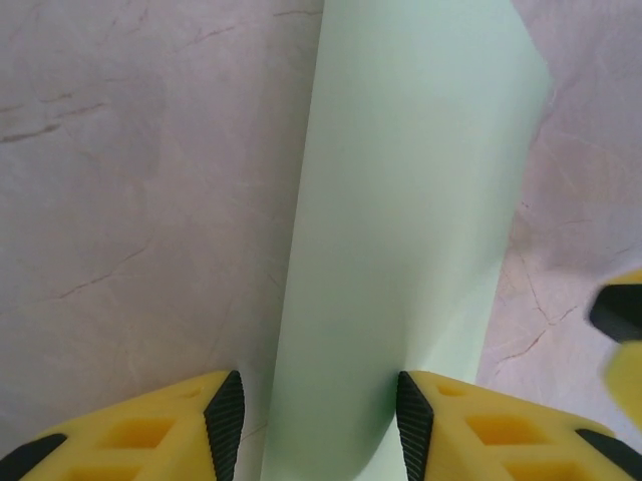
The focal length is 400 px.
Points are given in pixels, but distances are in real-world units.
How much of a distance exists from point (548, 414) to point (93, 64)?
0.097m

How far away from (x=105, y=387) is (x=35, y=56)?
0.199ft

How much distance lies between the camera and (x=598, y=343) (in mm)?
189

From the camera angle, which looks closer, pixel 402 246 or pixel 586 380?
pixel 402 246

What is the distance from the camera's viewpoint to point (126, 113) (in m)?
0.069

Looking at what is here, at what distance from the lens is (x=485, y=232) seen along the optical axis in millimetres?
122

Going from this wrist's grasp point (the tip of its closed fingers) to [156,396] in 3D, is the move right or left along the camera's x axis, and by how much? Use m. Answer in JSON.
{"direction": "left", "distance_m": 0.031}

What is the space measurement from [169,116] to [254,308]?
0.146 feet

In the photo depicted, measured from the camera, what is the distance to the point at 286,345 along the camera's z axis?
0.096 metres

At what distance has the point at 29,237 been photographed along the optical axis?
6.6 cm

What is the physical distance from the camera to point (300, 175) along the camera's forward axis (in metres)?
0.088

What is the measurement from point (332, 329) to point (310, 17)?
7.1 centimetres

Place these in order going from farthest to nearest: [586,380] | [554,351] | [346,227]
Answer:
[586,380]
[554,351]
[346,227]

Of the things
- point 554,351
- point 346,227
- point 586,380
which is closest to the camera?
point 346,227

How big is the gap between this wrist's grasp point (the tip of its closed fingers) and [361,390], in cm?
1.8

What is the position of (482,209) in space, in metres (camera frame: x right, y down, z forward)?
(0.050, -0.010, 0.117)

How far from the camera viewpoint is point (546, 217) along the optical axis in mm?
141

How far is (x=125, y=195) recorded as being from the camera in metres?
0.072

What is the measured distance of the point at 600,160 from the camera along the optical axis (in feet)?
0.493

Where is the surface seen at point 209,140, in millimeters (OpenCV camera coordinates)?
(-21, -20, 77)

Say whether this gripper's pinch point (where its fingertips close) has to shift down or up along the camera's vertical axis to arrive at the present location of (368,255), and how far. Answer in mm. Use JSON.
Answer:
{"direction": "up", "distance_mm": 32}

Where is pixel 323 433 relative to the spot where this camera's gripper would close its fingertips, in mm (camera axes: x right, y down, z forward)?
(1, 16, 12)

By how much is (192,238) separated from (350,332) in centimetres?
4.6

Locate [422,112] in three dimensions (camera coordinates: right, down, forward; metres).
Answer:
(0.026, -0.032, 0.096)

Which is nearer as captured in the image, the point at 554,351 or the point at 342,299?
the point at 342,299

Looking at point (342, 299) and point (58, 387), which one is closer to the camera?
point (58, 387)

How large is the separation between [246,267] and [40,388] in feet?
0.146
